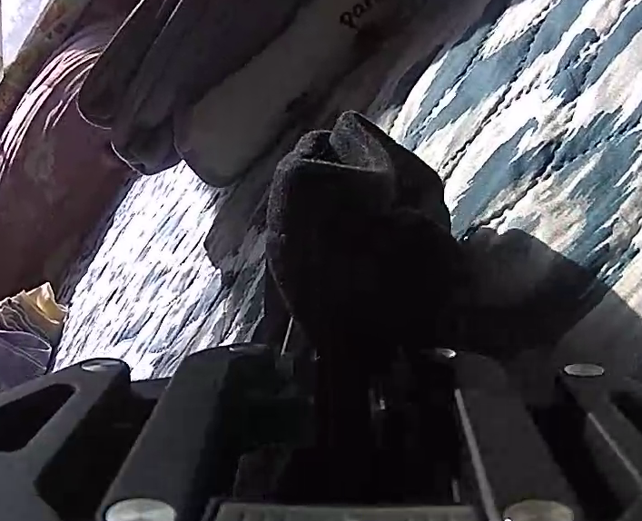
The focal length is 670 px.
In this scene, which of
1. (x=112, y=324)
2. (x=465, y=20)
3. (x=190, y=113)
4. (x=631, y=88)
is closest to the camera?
(x=631, y=88)

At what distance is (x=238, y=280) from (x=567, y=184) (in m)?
0.228

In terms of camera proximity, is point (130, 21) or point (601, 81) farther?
point (130, 21)

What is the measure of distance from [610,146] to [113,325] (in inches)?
19.46

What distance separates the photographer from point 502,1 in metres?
0.273

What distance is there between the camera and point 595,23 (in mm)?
198

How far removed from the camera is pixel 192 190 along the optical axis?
2.000 ft

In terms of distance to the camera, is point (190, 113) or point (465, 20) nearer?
point (465, 20)

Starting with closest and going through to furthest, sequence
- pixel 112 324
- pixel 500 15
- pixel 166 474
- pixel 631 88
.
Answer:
pixel 166 474 < pixel 631 88 < pixel 500 15 < pixel 112 324

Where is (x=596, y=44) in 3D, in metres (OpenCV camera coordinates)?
(0.087, -0.066, 0.193)

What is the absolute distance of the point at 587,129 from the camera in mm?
178

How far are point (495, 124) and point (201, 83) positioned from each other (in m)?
0.294

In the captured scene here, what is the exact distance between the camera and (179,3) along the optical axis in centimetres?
44.8

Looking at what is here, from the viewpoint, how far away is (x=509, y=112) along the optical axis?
8.60 inches

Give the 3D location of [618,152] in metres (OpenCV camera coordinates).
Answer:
(0.078, -0.026, 0.163)

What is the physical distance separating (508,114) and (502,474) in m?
0.174

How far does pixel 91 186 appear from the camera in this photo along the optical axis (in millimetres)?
1364

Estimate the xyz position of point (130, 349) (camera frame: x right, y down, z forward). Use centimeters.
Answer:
(-14.5, 7.1, 50.2)

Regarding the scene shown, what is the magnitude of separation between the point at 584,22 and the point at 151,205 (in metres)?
0.672

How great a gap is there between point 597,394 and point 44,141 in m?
1.433

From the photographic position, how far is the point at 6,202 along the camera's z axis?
53.84 inches

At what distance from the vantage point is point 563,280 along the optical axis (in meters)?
0.160

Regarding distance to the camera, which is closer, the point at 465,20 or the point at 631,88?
the point at 631,88
